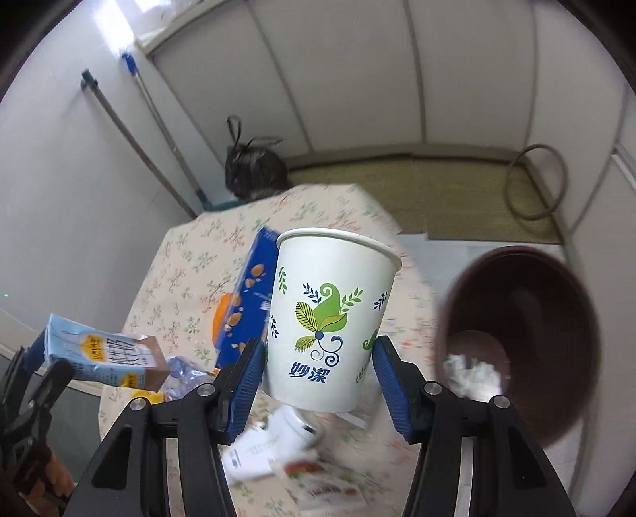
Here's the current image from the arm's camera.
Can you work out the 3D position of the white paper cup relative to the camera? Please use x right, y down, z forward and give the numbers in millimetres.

5, -1, 86

